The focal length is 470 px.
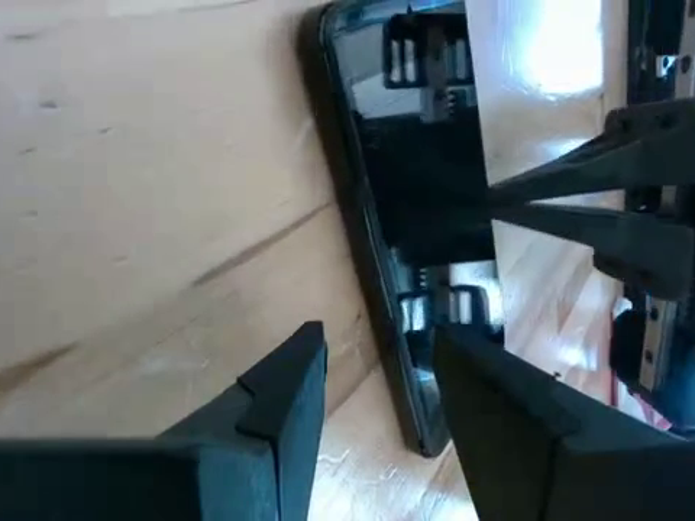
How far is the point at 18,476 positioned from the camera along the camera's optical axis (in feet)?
0.11

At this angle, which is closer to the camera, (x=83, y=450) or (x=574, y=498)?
(x=83, y=450)

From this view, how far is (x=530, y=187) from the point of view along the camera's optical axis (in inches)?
6.63

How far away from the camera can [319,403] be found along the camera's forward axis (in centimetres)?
8.8

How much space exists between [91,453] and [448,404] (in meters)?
0.08

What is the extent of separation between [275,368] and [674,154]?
0.524 ft

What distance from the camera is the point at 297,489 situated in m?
0.07

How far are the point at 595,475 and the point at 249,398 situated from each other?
0.144 ft

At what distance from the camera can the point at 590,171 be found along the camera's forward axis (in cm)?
16.4

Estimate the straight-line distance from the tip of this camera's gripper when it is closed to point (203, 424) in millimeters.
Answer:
57

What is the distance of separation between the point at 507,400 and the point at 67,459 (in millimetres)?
58

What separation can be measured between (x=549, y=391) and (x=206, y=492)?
0.180ft

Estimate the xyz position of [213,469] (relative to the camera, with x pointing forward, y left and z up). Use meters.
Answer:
(0.035, 0.010, -0.016)

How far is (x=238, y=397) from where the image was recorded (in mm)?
66

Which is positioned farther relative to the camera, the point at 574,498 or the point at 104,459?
the point at 574,498

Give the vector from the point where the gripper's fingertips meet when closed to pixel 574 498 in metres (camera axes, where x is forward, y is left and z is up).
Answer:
(-0.055, -0.018, -0.008)

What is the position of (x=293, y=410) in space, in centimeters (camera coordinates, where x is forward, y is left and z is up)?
(6.5, 0.8, -2.1)

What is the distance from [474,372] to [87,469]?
2.50 inches

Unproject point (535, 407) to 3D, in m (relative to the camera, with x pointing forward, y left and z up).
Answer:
(0.066, -0.026, -0.021)

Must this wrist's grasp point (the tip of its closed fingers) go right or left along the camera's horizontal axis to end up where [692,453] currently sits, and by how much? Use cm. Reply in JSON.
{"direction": "right", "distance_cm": 2.0}

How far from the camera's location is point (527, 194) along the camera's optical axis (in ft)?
0.55

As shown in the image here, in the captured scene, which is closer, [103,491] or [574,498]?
[103,491]

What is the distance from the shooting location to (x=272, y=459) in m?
0.06

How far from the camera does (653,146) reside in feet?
0.53
